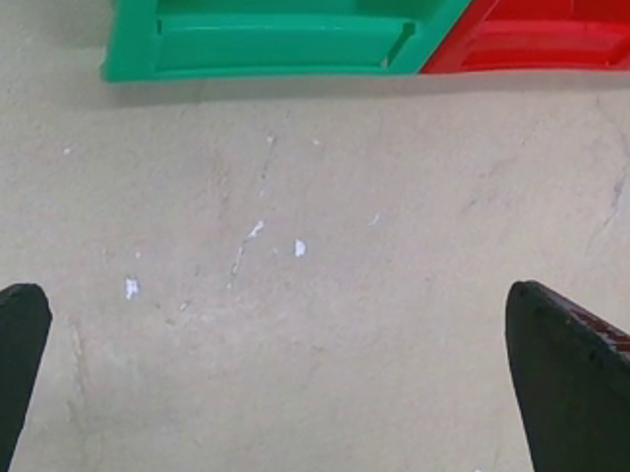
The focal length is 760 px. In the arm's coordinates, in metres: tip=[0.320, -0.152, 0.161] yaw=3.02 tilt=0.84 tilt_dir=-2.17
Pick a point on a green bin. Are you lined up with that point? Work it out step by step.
Green bin: pixel (269, 47)
Spot straight below the gripper: (105, 198)
Error right in the image ≈ 0.048 m
Error up in the image ≈ 0.053 m
Image right, in the arm's axes = (cos(yaw), sin(yaw)) = (cos(3.02), sin(3.02)) = (-0.993, 0.121)
Image up, in the arm's axes = (-sin(yaw), cos(yaw)) = (-0.121, -0.993)
Move = error right × image right + error up × image up = 0.048 × (-0.993, 0.121) + 0.053 × (-0.121, -0.993) = (-0.054, -0.047) m
Target = tip + move = (0.320, -0.152) + (-0.054, -0.047) = (0.266, -0.199) m
Distance to move = √((-0.054)² + (-0.047)²) = 0.072 m
Lined up (within 0.02 m)? 0.072 ≥ 0.02, so no
